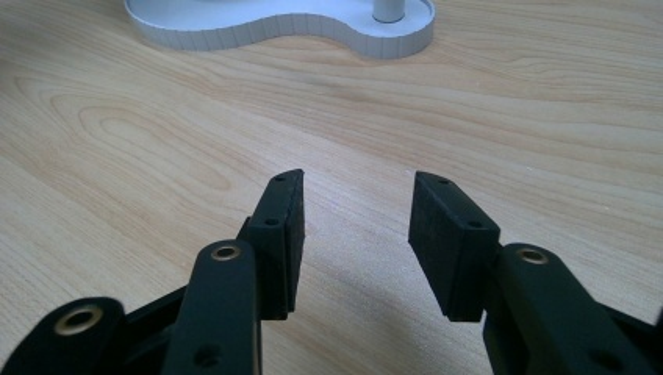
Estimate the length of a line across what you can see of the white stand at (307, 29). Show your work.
Actual span ≈ 20.6 cm
Edges: (138, 29), (432, 29)
Apparent span = 432 - 138 = 294 px
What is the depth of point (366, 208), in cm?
15.2
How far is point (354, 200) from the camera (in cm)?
15.4
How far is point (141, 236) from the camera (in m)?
0.153
